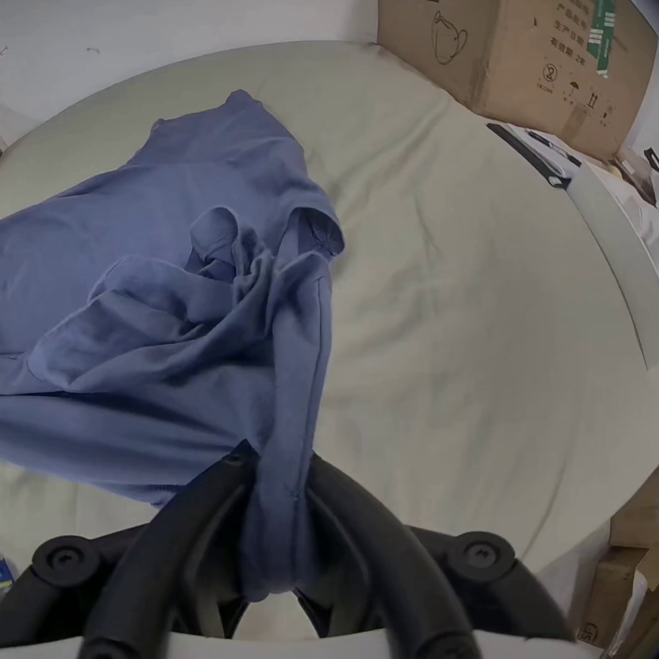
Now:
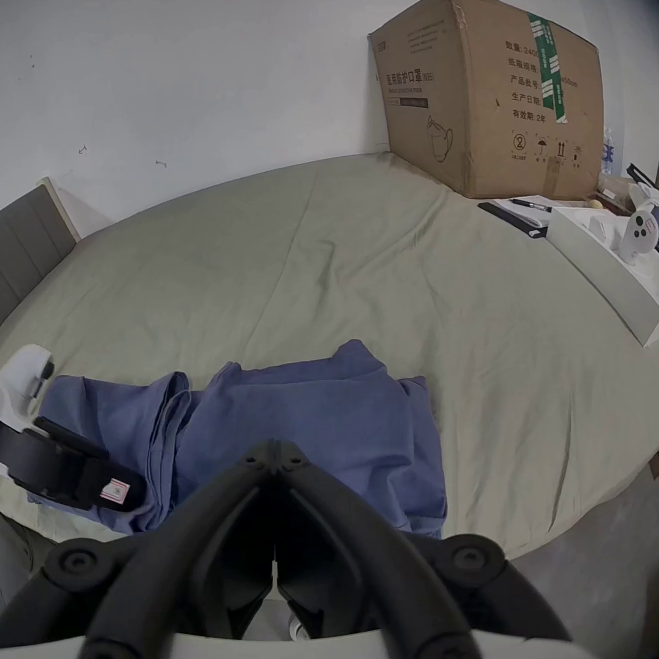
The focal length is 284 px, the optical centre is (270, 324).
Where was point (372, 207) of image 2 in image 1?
[349, 99]
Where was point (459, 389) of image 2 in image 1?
[448, 409]
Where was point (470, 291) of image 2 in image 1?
[479, 244]
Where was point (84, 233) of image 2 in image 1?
[10, 140]
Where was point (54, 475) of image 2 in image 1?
moved
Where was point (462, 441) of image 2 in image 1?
[437, 489]
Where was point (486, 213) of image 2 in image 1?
[498, 137]
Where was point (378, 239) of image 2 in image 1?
[353, 141]
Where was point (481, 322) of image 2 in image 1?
[491, 297]
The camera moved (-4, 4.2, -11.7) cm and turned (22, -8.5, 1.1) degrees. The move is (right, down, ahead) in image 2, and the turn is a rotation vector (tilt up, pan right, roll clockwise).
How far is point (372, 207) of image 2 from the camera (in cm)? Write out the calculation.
Same point in image 1: (349, 99)
Lens distortion: too large to triangulate
Depth by eye: about 53.3 cm
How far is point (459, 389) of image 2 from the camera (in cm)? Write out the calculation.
Same point in image 1: (448, 409)
Lens distortion: too large to triangulate
Depth by eye: about 22.2 cm
